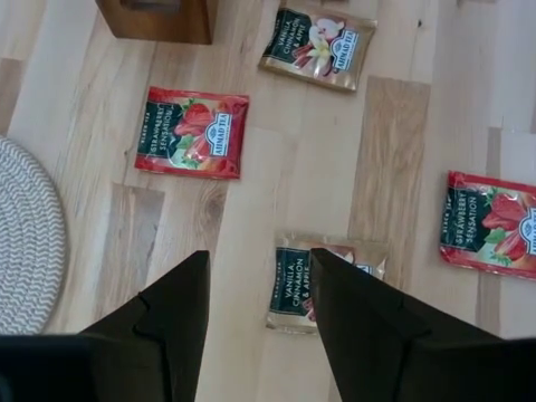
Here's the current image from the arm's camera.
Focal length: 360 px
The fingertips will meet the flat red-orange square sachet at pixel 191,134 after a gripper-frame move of 0.037m to the left, 0.013m up and 0.168m forward.
